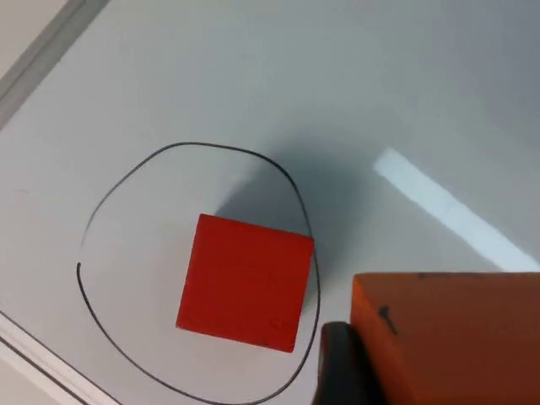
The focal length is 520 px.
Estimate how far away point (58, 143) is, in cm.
27.2
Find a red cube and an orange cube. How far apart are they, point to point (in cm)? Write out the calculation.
Red cube: pixel (245, 281), depth ≈ 21.5 cm
Orange cube: pixel (447, 338), depth ≈ 9.3 cm
Offset across the image ≈ 4.3 cm
Depth offset = 21.5 − 9.3 = 12.2 cm
Distance = √(offset across the image² + depth offset²) = √(4.3² + 12.2²) = 12.9 cm
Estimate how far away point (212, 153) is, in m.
0.273
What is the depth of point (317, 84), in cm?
27.9
